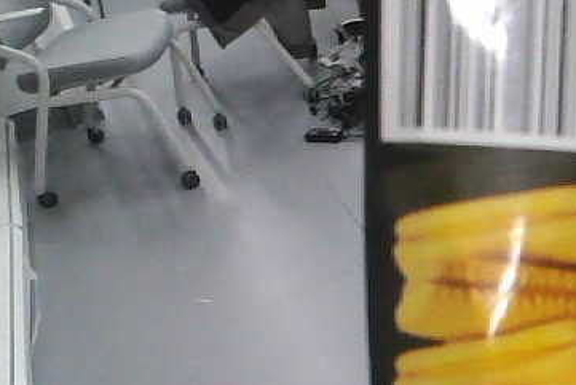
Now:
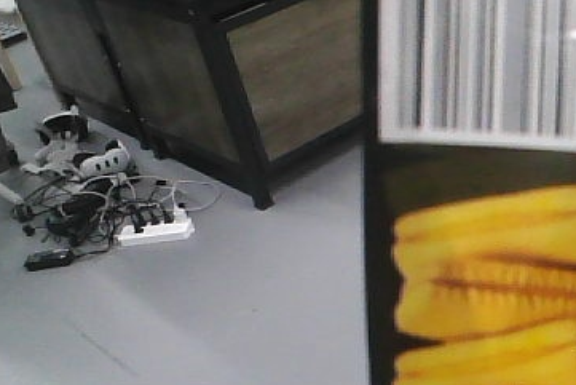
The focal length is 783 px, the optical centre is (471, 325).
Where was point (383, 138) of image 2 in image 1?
on the gripper
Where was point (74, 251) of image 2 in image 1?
[344, 132]
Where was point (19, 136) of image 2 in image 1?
[322, 34]
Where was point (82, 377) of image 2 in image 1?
[329, 229]
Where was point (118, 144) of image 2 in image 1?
hidden
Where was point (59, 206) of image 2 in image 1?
[340, 95]
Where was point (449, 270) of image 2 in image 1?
moved
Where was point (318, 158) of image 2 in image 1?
hidden
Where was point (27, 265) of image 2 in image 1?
[307, 137]
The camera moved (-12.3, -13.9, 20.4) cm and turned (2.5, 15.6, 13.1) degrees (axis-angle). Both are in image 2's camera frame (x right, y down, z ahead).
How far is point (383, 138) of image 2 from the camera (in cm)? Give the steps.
Match in image 1: it moves with the camera, so can't triangulate
Depth by eye ≈ 7.4 cm
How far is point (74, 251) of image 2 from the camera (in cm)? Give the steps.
Match in image 1: (344, 132)
Lens distortion: small
Without the rotation = (344, 132) rotated by (-2.5, -15.6, -13.1) degrees = (71, 214)
Parallax in y = 214 − 251 = -37 px
Pixels from centre = 214 − 325 = -111 px
Depth = (focal length × move down − pixels from centre × move ahead) / parallax = (783 × (-13.9) − (-111) × 20.4) / (-37) = (-10883.7 − (-2264.4)) / (-37) = -8619.3 / (-37) = 233.0 cm
